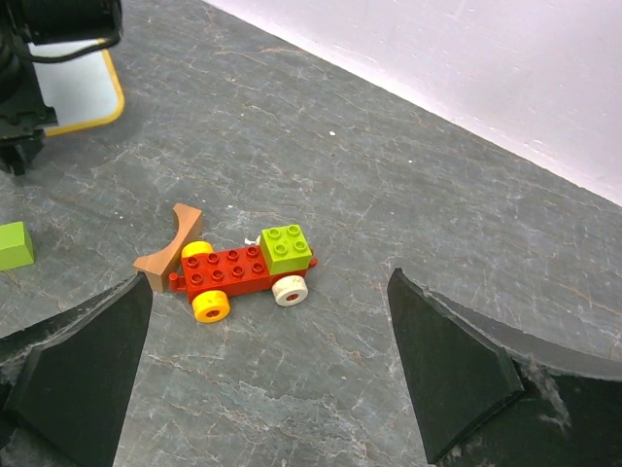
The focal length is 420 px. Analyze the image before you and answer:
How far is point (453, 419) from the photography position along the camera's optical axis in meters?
0.10

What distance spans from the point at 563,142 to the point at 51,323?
601 millimetres

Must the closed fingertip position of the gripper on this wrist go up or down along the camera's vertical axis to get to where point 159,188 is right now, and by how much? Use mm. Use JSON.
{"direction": "up", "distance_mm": 61}

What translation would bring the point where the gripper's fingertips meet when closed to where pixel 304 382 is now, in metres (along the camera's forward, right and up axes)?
(0.155, 0.010, -0.091)

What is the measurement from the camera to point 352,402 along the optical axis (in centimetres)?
30.2

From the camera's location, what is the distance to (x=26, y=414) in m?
0.07

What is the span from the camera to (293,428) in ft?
0.92

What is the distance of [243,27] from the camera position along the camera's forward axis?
655mm

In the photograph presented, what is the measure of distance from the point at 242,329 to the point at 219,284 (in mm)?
40

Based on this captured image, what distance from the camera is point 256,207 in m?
0.41

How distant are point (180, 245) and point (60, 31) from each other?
0.549ft

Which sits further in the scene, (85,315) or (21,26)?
(21,26)

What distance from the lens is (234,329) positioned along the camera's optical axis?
319mm

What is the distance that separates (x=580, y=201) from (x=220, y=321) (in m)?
0.44

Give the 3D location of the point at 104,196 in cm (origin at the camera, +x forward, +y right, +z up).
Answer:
(37.8, -19.4, 3.5)

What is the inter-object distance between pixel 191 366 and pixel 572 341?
320mm

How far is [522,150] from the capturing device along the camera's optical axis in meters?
0.57

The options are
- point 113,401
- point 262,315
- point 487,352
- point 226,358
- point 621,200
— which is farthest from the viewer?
point 621,200

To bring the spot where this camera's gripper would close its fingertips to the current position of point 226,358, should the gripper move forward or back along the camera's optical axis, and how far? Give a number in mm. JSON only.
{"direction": "forward", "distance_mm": 154}

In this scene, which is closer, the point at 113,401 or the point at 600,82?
the point at 113,401

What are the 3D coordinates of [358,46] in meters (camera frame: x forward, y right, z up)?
(0.622, 0.068, 0.274)

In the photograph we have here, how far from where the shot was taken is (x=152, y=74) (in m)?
0.53

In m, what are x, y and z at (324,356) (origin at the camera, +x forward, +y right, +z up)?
(0.320, 0.009, -0.093)

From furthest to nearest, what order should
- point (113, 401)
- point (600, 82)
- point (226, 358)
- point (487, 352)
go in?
point (600, 82), point (226, 358), point (113, 401), point (487, 352)

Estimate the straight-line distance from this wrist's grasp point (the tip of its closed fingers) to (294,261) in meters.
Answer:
0.17

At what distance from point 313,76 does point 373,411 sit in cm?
45.5
